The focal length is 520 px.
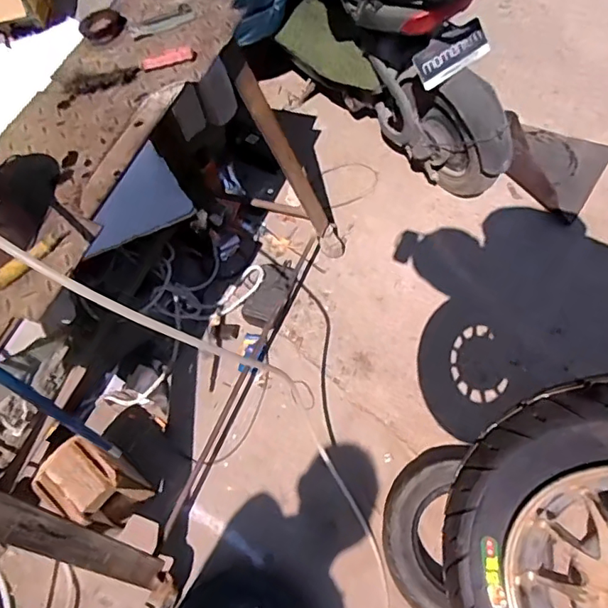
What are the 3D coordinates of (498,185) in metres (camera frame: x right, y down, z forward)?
(0.574, -0.349, 1.533)

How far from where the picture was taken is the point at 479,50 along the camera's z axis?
1.198m

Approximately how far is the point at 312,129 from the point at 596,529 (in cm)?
150.9

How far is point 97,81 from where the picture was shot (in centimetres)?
85.4

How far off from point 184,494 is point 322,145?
1.114m

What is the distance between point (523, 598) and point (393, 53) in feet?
4.125

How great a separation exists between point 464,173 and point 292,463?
906mm

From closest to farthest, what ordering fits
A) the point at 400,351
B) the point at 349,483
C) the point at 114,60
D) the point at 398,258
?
the point at 114,60
the point at 349,483
the point at 400,351
the point at 398,258

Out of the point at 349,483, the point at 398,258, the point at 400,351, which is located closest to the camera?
the point at 349,483

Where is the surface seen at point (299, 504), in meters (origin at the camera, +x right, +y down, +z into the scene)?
(-0.010, 0.452, 1.171)

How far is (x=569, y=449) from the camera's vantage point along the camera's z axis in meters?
0.419

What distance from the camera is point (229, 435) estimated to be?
4.216 ft

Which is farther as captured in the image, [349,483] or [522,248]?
[522,248]

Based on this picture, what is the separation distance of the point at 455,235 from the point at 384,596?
0.926 meters

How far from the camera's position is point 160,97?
0.850 metres

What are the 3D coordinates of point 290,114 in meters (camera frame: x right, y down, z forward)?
(-0.046, -0.633, 1.736)

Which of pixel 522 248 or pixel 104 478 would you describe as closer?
pixel 104 478

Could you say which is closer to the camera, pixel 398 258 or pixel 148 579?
pixel 148 579

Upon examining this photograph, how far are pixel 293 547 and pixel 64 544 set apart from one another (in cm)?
51.0

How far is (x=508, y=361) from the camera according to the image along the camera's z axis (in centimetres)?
127.5

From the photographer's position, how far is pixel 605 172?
1.499m

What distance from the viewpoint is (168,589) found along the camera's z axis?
3.445 ft

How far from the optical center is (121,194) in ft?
3.830
